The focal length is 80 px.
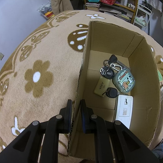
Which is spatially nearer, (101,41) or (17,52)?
(101,41)

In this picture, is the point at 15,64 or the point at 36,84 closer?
the point at 36,84

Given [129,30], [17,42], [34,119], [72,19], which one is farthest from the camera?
[17,42]

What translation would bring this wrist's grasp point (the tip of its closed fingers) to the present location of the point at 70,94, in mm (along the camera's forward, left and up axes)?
(58, 17, 3)

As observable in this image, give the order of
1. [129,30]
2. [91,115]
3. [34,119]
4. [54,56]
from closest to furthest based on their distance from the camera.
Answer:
[91,115] < [129,30] < [34,119] < [54,56]

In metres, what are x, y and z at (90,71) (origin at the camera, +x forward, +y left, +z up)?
(0.207, -0.023, 0.028)

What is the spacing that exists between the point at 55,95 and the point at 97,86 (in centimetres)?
11.0

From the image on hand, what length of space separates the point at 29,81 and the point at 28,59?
100 millimetres

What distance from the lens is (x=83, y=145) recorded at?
149 millimetres

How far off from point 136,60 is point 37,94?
292 mm

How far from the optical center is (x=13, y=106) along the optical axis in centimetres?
18.0

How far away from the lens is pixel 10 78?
0.220m

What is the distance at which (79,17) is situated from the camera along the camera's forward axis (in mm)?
311

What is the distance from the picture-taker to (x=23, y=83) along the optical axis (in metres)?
0.206

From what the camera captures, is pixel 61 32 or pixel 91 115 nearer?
pixel 91 115

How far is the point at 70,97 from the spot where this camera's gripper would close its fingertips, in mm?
59

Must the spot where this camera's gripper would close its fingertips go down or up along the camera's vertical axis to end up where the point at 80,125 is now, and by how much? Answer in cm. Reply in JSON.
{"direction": "down", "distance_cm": 7.0}

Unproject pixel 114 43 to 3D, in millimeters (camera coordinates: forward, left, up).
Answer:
(175, -90, 101)

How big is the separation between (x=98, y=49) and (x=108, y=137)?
8.82 inches

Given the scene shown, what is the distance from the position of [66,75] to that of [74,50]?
0.087m

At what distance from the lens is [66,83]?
0.198 meters

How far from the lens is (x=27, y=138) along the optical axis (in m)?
0.043

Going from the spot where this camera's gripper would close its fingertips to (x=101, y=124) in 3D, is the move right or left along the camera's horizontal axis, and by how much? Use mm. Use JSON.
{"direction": "right", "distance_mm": 29}

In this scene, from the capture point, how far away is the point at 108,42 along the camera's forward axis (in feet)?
0.587

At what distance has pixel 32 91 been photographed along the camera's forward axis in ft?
0.641

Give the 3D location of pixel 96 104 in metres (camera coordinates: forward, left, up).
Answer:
(0.182, -0.038, -0.057)

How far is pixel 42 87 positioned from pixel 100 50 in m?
0.204
